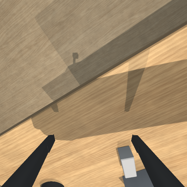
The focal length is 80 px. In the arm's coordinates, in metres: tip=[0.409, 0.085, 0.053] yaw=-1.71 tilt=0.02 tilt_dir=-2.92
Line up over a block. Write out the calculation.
Block: pixel (127, 161)
Where the gripper would land: (93, 121)
Gap right in the image ≈ 0.062 m
Gap up in the image ≈ -0.070 m
Image right, in the arm's axes = (cos(yaw), sin(yaw)) = (cos(-1.71), sin(-1.71)) = (-0.139, -0.990)
Image up, in the arm's axes = (-sin(yaw), cos(yaw)) = (0.990, -0.139)
Move = gap right × image right + gap up × image up = 0.062 × (-0.139, -0.990) + (-0.070) × (0.990, -0.139) = (-0.078, -0.052) m
New position = tip + move = (0.409, 0.085) + (-0.078, -0.052) = (0.331, 0.033) m
Length of the move = √((-0.078)² + (-0.052)²) = 0.094 m
Lined up before moving (within 0.02 m)? 0.094 ≥ 0.02, so no
